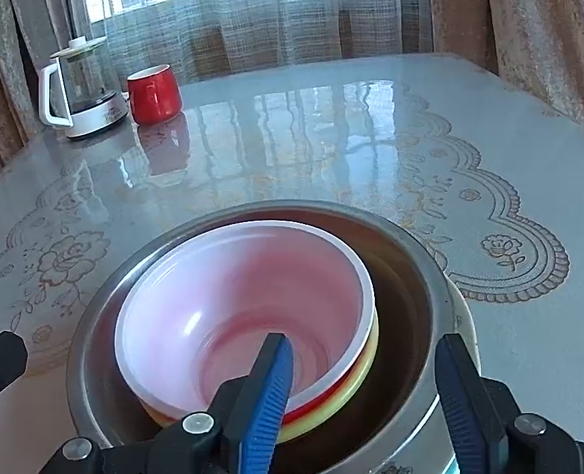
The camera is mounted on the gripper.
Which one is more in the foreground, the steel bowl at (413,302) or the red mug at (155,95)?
the steel bowl

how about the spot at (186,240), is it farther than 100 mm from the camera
yes

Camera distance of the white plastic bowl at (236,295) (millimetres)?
227 mm

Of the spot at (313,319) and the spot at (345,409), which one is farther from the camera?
the spot at (313,319)

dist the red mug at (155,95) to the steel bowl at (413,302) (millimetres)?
602 mm

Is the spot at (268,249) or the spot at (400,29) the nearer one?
the spot at (268,249)

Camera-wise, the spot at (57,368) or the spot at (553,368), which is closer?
the spot at (553,368)

